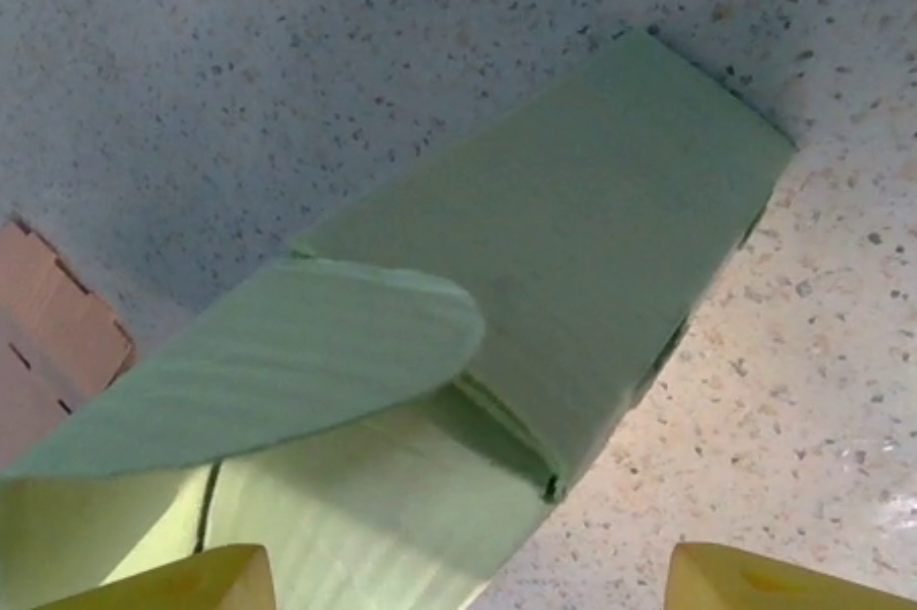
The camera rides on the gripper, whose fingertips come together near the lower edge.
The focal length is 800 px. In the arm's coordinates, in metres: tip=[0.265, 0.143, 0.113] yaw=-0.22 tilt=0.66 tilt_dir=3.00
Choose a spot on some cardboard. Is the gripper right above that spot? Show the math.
Cardboard: pixel (248, 410)
Where the gripper would land: (774, 264)
Offset right in the image: about -0.027 m
Offset up in the image: about 0.019 m, ignoring height (the point only appears below the landing spot because of the viewpoint)
Image right, in the arm's axes = (cos(yaw), sin(yaw)) = (cos(-0.22), sin(-0.22)) = (0.976, -0.218)
Image up, in the arm's axes = (-sin(yaw), cos(yaw)) = (0.218, 0.976)
Move = offset right * image right + offset up * image up = -0.027 * (0.976, -0.218) + 0.019 * (0.218, 0.976) = (-0.022, 0.024) m
Target = tip + move = (0.265, 0.143) + (-0.022, 0.024) = (0.243, 0.167) m
Length of the move = sqrt((-0.022)^2 + 0.024^2) = 0.033 m
Lined up (within 0.02 m)? 0.033 >= 0.02, so no
